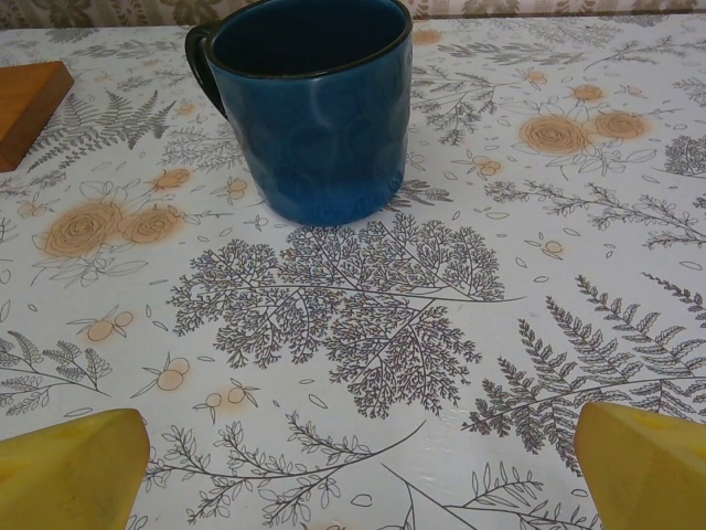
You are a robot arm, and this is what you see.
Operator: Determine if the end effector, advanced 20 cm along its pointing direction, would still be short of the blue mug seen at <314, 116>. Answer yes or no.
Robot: no
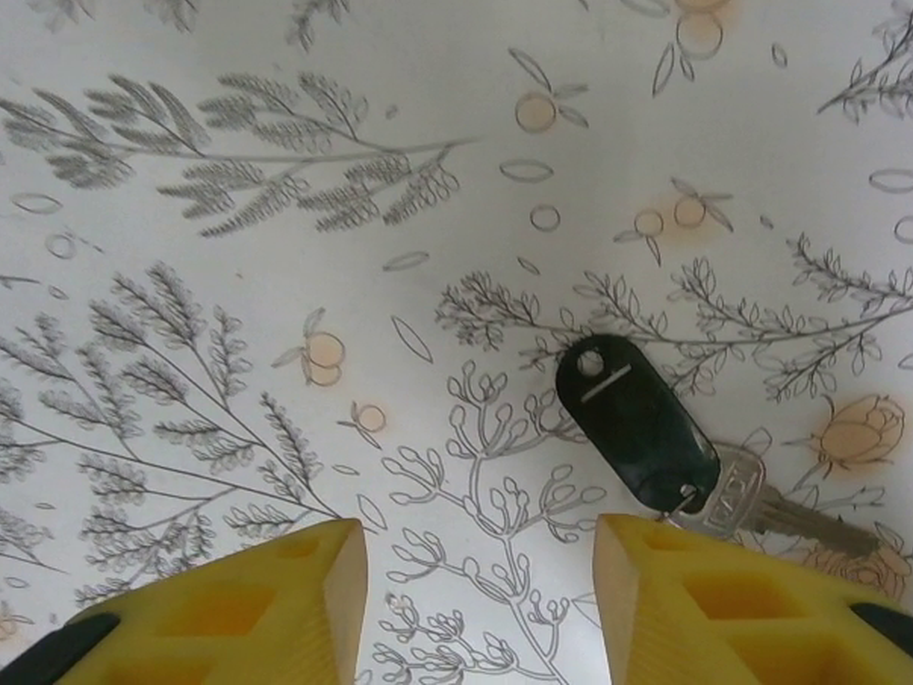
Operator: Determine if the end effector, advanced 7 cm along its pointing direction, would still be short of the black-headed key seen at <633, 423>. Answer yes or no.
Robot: no
